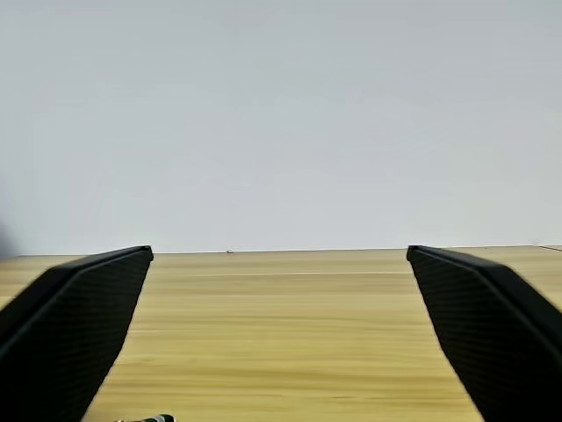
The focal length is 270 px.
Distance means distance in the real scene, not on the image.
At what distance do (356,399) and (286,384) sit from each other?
0.059 metres

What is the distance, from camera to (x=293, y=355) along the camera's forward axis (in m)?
0.276

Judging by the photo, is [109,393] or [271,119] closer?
[109,393]

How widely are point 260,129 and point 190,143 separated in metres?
0.182

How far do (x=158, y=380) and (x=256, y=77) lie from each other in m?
0.626

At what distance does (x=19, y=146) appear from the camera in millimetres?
708

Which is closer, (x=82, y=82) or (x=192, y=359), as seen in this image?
(x=192, y=359)

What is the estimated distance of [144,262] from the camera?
0.307 ft

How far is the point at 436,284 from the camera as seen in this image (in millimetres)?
79

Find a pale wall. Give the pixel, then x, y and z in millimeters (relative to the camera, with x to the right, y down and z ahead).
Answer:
(282, 113), at (4, -272, 643)

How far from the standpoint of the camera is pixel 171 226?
725 mm

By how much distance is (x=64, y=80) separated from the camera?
2.184 feet

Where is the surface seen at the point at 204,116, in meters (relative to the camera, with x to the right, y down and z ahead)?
(-0.189, -0.271, 0.658)

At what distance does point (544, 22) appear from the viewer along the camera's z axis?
56.2cm

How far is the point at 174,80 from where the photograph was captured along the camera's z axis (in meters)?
0.646

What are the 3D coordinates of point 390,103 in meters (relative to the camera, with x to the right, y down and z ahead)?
(0.255, -0.287, 0.623)

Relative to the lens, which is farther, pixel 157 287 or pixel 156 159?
pixel 156 159

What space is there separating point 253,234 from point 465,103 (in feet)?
1.958
